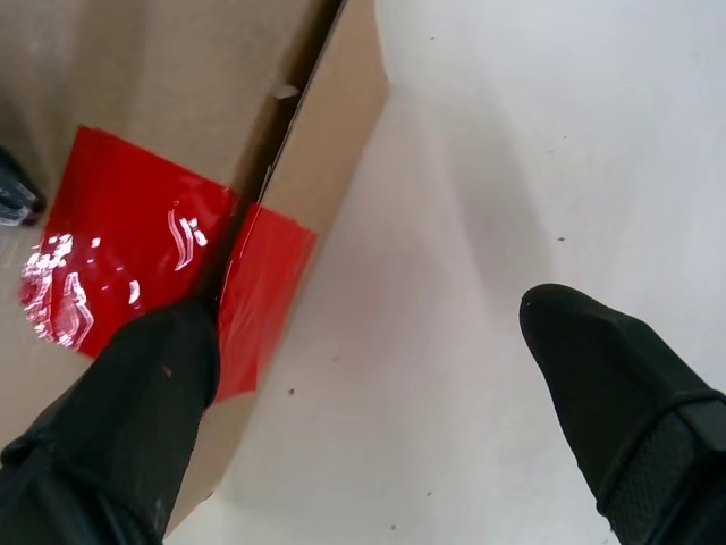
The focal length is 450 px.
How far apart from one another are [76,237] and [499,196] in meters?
0.114

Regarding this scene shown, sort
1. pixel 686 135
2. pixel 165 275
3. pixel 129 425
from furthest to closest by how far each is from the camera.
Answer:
pixel 686 135 > pixel 165 275 > pixel 129 425

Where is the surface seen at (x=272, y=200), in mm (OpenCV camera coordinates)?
(-18, -15, 100)

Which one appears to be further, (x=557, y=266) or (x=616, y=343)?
(x=557, y=266)

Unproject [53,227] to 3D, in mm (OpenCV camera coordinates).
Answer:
(-67, -9, 99)

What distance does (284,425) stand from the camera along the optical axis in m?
0.150

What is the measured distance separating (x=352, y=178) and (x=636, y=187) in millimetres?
85

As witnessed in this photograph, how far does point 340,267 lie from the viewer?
0.151 meters

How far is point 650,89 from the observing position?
5.14 inches

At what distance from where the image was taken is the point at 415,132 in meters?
0.149

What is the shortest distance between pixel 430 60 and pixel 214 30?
3.27 inches

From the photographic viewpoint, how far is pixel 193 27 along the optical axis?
0.092m

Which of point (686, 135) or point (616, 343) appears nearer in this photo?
point (616, 343)

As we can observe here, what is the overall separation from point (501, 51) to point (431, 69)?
2.3 cm

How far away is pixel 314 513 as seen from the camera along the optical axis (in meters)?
0.144

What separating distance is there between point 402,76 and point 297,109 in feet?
0.233

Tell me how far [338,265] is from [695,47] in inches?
4.85

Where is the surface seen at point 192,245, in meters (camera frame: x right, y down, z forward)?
(-0.033, -0.005, 0.091)

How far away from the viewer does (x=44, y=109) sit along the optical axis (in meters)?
0.100

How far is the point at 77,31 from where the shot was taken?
0.097m

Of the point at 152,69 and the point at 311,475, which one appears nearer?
the point at 152,69

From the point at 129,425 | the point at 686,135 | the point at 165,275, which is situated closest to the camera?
the point at 129,425

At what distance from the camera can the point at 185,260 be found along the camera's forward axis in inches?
3.58
